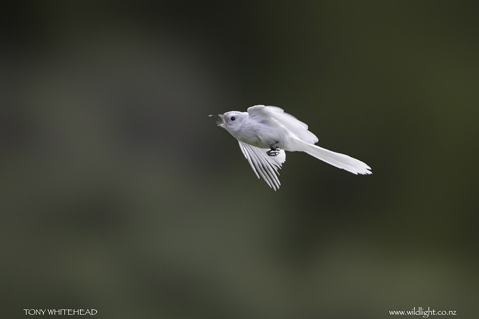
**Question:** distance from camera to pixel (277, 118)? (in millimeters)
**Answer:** 633 millimeters

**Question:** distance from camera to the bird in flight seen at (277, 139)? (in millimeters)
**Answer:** 633 millimeters

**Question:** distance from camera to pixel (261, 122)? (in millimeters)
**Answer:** 629 millimeters

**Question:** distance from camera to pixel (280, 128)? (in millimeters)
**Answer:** 634 millimeters

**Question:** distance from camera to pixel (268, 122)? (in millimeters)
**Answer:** 635 millimeters

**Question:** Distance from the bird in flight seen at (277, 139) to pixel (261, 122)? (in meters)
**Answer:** 0.021 meters

